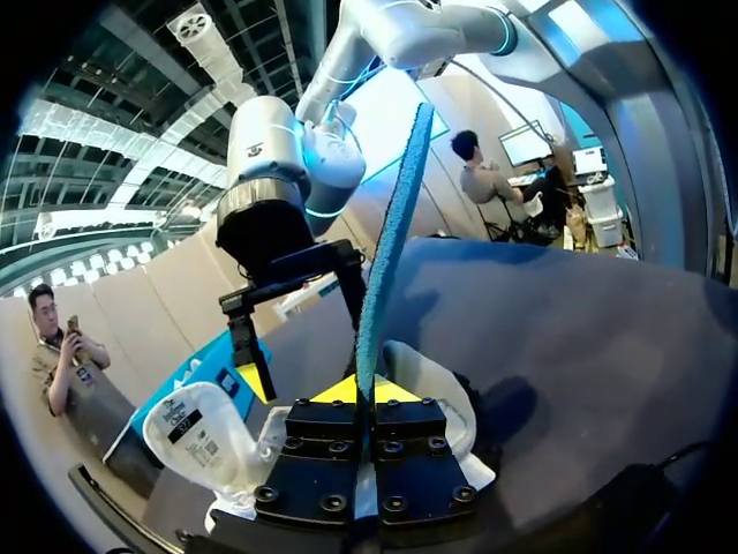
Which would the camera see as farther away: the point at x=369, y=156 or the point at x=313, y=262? point at x=369, y=156
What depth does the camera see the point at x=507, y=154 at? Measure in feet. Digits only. 6.4
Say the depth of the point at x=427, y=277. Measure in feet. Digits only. 1.8
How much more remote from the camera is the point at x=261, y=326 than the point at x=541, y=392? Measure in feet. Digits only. 7.8
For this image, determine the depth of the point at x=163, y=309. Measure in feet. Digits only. 5.8
